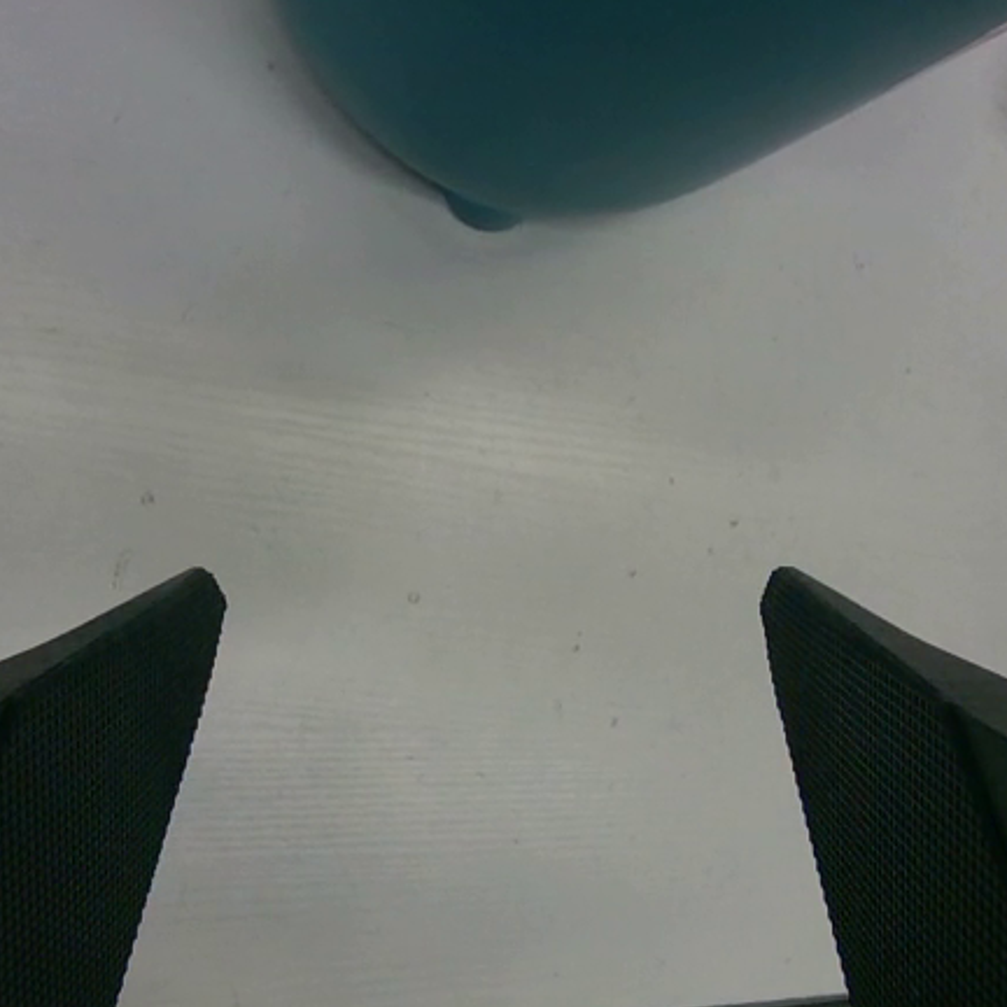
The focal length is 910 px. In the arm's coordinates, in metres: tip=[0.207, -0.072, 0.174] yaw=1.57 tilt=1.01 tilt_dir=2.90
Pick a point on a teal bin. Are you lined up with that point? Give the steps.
Teal bin: at (702, 33)
Where the gripper would land if lowered vertically: (316, 611)
Gap right in the image ≈ 0.048 m
Gap up in the image ≈ 0.119 m
Image right, in the arm's axes = (cos(yaw), sin(yaw)) = (cos(1.57), sin(1.57)) = (0.001, 1.000)
Image up, in the arm's axes = (-sin(yaw), cos(yaw)) = (-1.000, 0.001)
Move = gap right * image right + gap up * image up = 0.048 * (0.001, 1.000) + 0.119 * (-1.000, 0.001) = (-0.119, 0.048) m
Goal = tip + move = (0.207, -0.072) + (-0.119, 0.048) = (0.088, -0.024) m
Distance to move = sqrt((-0.119)^2 + 0.048^2) = 0.128 m
Lined up (within 0.02 m)? 0.128 >= 0.02, so no
